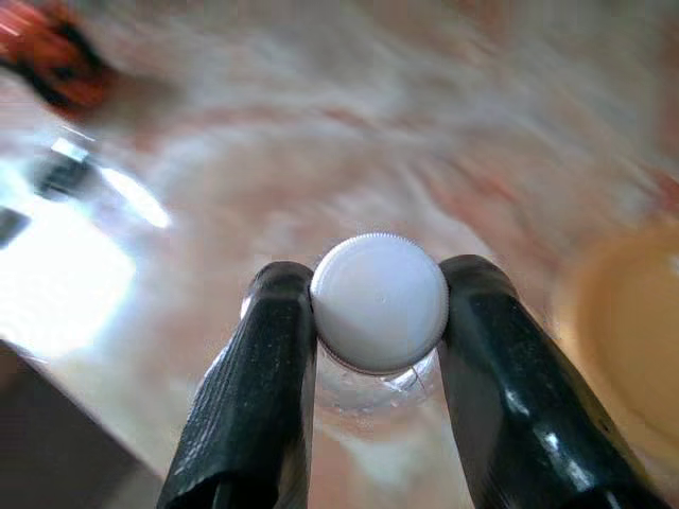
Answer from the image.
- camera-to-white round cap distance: 8.6 cm
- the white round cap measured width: 2.7 cm
